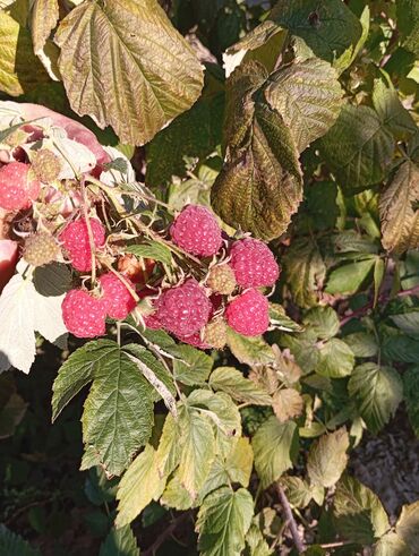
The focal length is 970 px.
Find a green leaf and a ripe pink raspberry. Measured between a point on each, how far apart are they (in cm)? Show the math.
Green leaf: pixel (256, 162), depth ≈ 43.3 cm
Ripe pink raspberry: pixel (184, 308), depth ≈ 38.1 cm
Difference in the image plane ≈ 7.1 cm
Depth difference = 43.3 − 38.1 = 5.2 cm
Distance = √(difference in the image plane² + depth difference²) = √(7.1² + 5.2²) = 8.8 cm
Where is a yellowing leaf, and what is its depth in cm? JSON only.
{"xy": [138, 487], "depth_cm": 50.4}
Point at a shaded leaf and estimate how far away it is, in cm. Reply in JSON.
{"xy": [306, 99], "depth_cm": 44.3}
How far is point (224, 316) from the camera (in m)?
0.41
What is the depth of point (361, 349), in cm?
61.3
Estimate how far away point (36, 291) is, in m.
0.43
